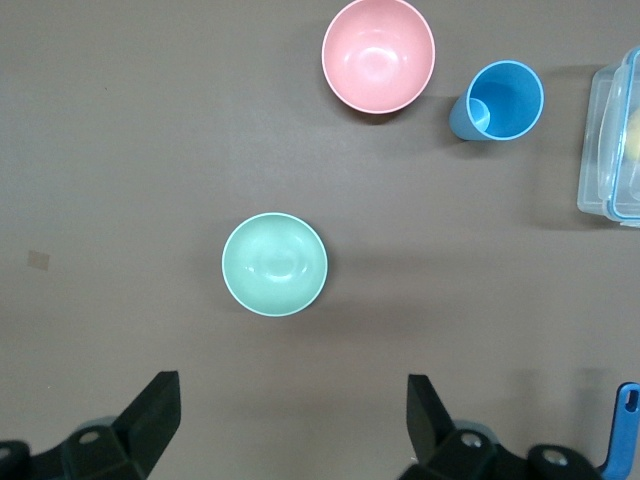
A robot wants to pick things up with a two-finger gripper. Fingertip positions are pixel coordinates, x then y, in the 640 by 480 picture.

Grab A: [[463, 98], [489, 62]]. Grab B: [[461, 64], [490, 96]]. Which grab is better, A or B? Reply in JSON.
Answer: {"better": "B", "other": "finger_hits_object"}

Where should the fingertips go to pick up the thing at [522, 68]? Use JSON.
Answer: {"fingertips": [[458, 86], [485, 148]]}

